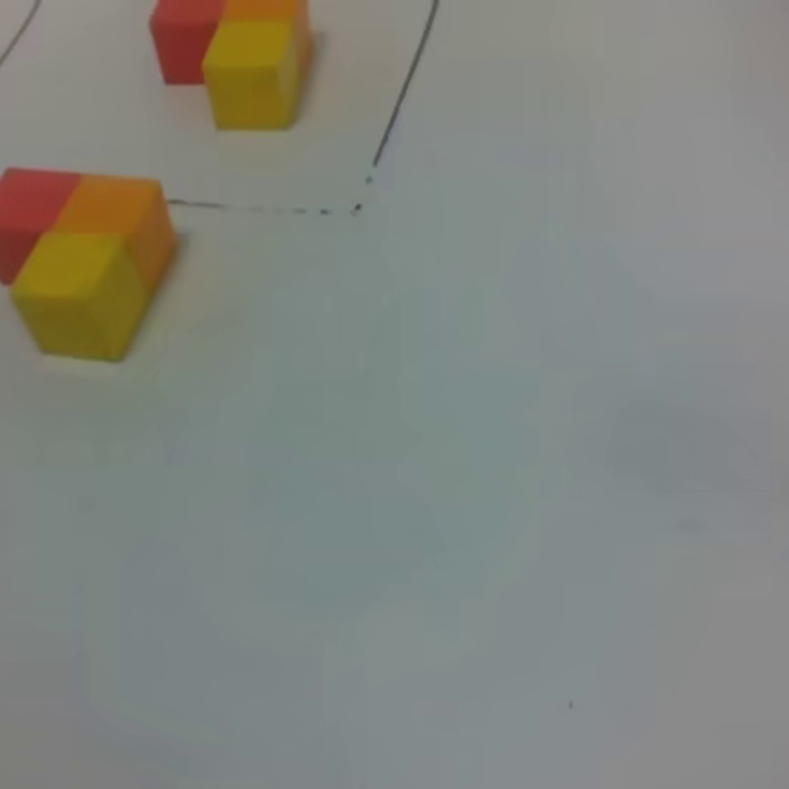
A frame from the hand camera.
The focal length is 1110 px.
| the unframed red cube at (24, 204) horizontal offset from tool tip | left by 12.1 centimeters |
